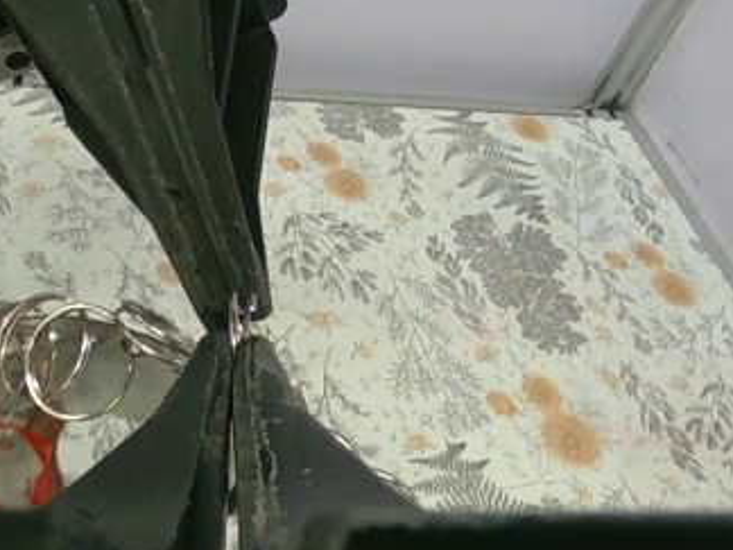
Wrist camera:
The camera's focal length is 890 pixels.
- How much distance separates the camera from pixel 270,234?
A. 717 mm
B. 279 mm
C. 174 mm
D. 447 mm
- A
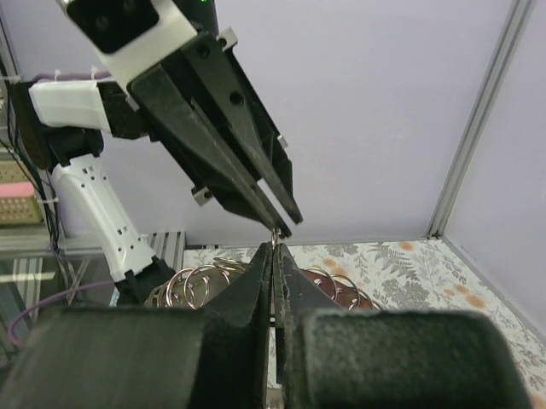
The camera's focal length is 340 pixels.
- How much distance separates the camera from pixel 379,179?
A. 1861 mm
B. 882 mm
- B
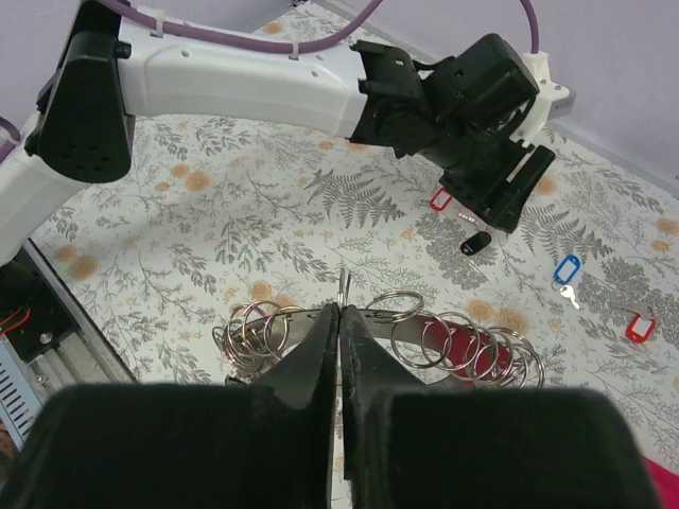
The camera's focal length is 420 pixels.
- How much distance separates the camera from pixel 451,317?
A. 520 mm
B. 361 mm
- A
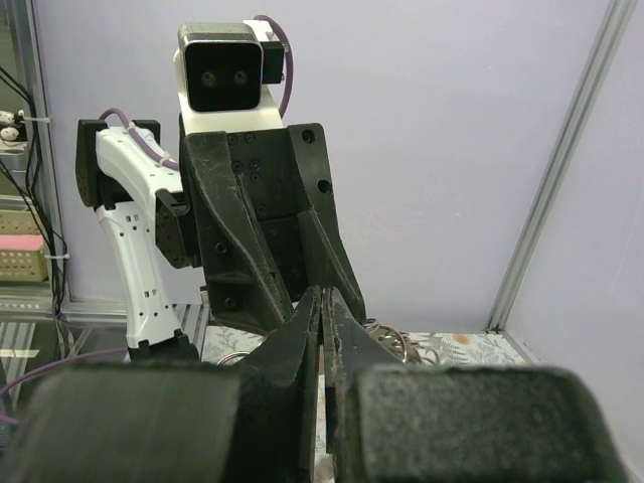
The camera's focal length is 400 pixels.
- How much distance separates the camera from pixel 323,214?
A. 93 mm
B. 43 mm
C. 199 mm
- C
